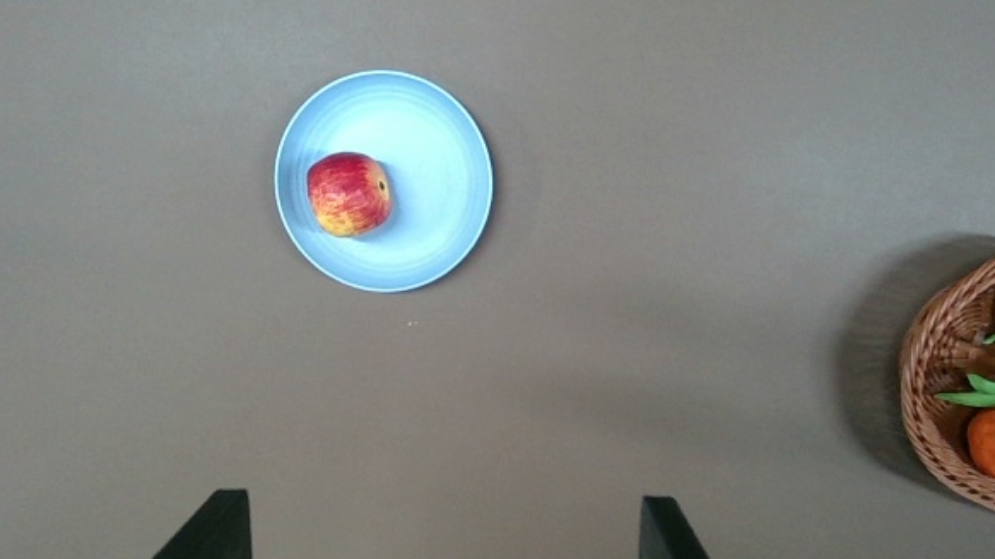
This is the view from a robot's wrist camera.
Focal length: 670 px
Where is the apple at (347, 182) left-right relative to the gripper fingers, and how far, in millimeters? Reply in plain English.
The arm's lateral step to align the jaws with the apple at (347, 182) is 107 mm left.

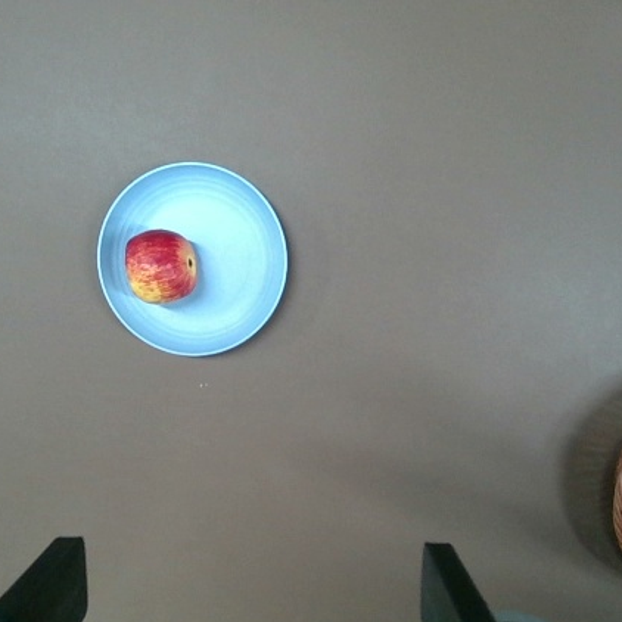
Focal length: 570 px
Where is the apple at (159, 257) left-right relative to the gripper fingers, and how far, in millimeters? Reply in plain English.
The arm's lateral step to align the jaws with the apple at (159, 257) is 115 mm left.

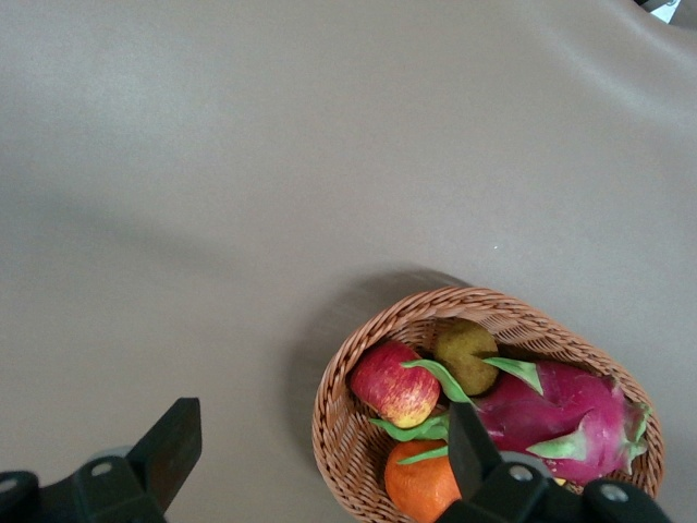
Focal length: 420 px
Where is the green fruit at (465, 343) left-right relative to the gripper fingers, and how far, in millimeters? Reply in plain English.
The arm's lateral step to align the jaws with the green fruit at (465, 343) is 108 mm right.

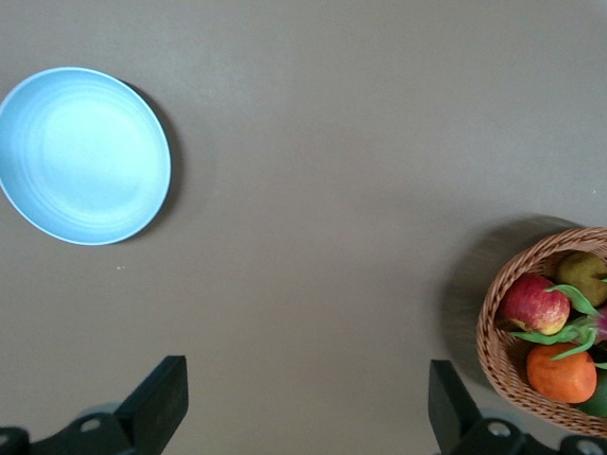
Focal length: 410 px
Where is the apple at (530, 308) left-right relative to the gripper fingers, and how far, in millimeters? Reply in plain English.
The arm's lateral step to align the jaws with the apple at (530, 308) is 225 mm right.

